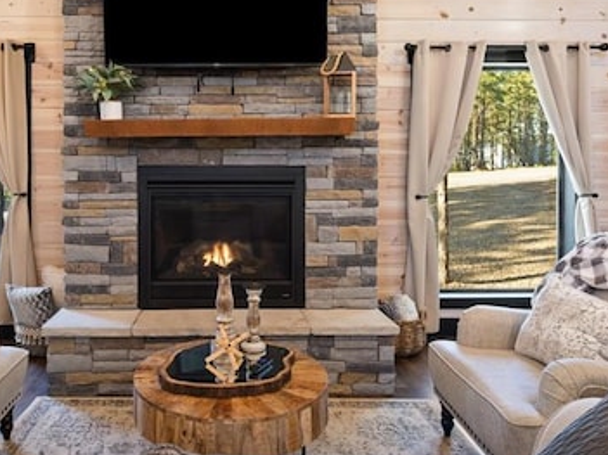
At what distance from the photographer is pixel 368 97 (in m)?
3.87

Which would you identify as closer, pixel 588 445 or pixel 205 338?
pixel 588 445

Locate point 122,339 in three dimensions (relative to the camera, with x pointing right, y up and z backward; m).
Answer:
(-1.04, -0.64, -3.40)

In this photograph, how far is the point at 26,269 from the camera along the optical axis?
4.17 meters

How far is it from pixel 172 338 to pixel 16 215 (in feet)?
5.40

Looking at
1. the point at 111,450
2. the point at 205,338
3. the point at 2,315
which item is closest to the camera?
the point at 111,450

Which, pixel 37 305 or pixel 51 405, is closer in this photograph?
pixel 51 405

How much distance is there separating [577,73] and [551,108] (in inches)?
12.5

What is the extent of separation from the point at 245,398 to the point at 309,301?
172 cm

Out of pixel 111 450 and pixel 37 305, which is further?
pixel 37 305

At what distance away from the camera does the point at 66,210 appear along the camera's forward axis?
12.1 ft

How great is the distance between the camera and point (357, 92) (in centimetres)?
386

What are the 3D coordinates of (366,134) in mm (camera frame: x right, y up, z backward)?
(389, 603, -3902)

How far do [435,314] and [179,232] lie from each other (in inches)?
77.7

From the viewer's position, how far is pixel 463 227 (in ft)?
16.0

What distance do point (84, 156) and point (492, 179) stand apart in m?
3.08

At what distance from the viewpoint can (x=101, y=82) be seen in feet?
11.4

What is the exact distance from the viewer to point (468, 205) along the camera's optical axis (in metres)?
4.87

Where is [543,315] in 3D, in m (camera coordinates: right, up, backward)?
(1.01, -0.37, -2.79)

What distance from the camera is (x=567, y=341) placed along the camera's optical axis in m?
2.63

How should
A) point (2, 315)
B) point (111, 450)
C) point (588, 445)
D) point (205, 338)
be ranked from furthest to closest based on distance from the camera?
point (2, 315)
point (205, 338)
point (111, 450)
point (588, 445)

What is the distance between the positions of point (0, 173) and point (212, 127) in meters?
1.70

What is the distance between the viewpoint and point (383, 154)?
178 inches
